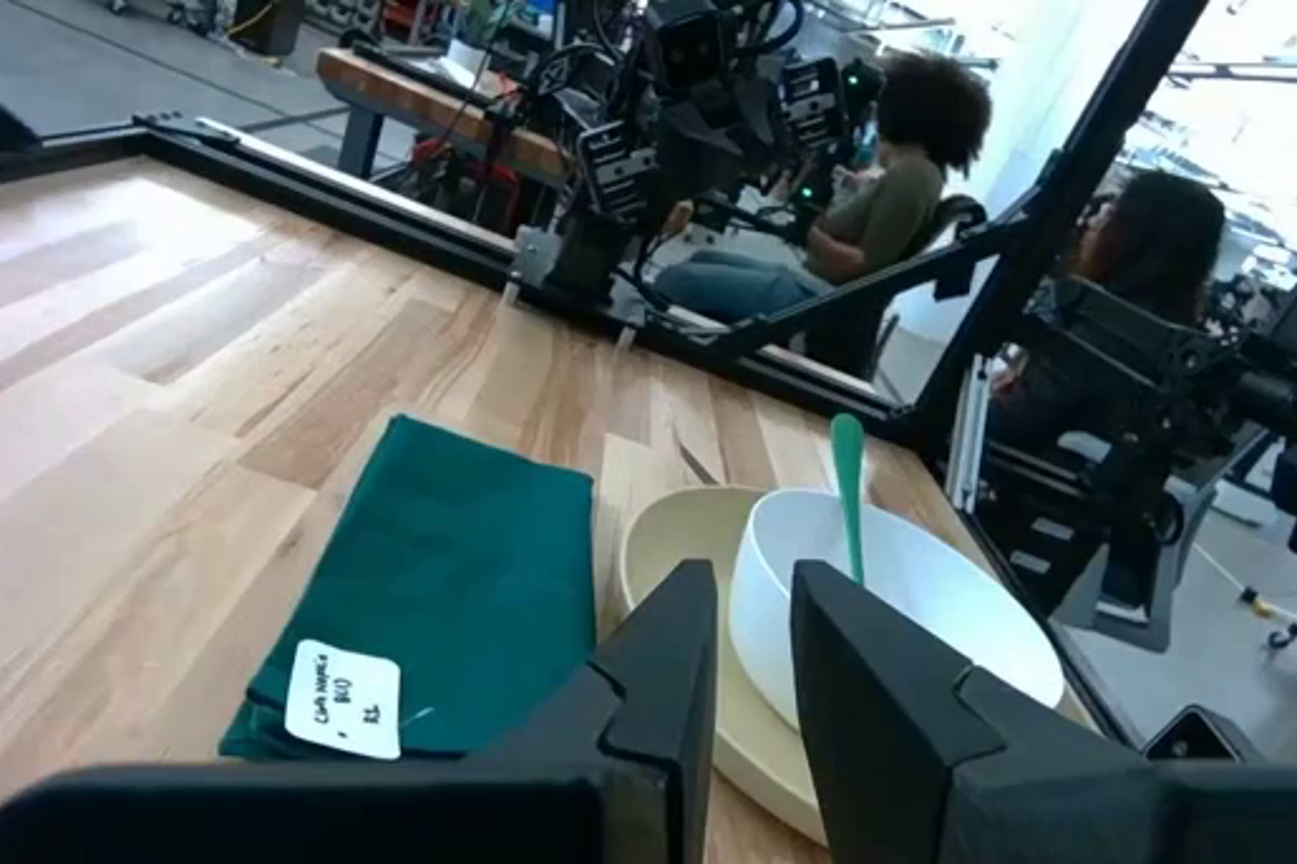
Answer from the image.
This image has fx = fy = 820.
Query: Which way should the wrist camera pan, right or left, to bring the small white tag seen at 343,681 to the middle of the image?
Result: Left.
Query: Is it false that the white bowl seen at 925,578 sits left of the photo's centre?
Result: Yes.
